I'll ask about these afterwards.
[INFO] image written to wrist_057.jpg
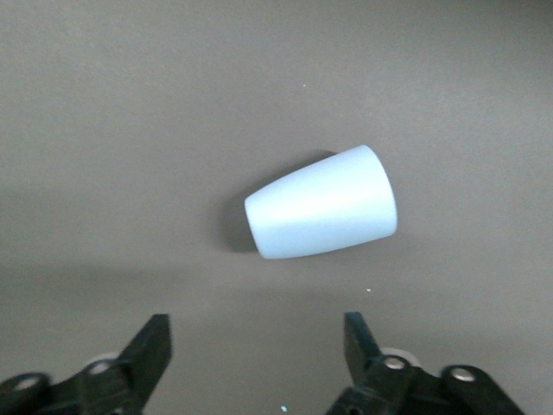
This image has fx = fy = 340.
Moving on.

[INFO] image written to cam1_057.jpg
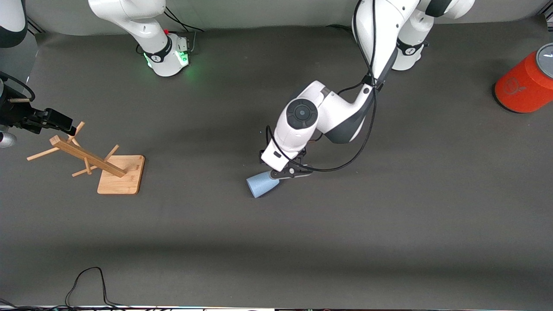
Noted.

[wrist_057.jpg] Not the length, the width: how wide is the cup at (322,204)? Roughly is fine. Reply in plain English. Probably around 0.07 m.
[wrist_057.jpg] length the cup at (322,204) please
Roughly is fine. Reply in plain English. Around 0.11 m long.
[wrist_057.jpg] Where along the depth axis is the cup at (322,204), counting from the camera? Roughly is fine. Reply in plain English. Roughly 0.24 m from the viewpoint.
